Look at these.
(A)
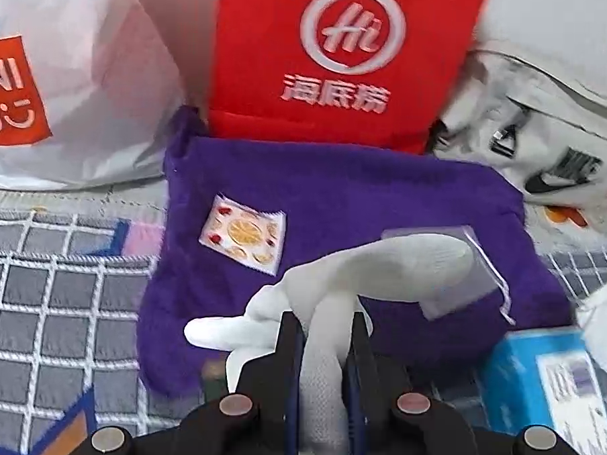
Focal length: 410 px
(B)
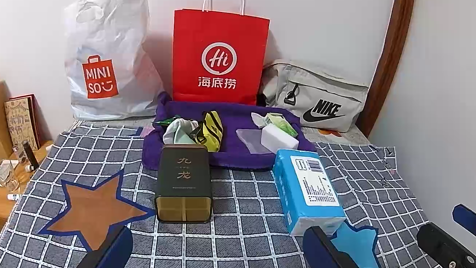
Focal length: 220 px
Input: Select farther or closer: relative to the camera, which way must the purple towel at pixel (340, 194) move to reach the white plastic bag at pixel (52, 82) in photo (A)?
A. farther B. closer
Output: B. closer
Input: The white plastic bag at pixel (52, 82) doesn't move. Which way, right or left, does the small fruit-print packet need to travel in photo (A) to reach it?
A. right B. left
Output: B. left
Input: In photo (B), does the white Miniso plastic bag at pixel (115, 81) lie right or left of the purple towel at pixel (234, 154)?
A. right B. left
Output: B. left
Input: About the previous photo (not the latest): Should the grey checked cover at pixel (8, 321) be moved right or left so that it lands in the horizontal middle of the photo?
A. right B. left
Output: A. right
